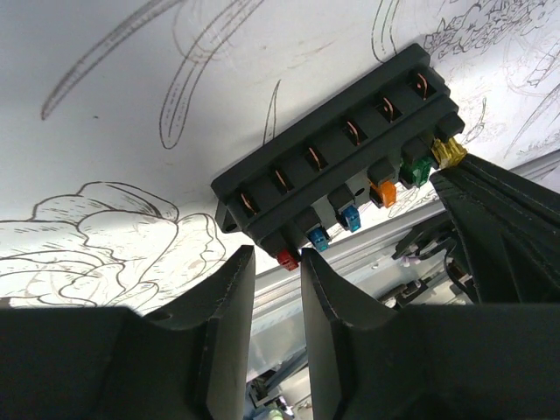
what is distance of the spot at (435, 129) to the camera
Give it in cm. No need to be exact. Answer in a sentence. The spot at (435, 129) has a depth from the camera of 13 cm.
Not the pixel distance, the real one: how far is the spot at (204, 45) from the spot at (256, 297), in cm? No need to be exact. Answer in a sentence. The vector from the spot at (204, 45) to the spot at (256, 297) has a length of 23 cm.
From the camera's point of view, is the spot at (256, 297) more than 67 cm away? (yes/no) No.
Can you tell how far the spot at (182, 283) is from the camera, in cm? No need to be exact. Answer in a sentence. The camera is separated from the spot at (182, 283) by 19 cm.
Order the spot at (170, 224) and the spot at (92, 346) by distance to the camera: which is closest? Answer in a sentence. Of the spot at (170, 224) and the spot at (92, 346), the camera is closer to the spot at (92, 346).
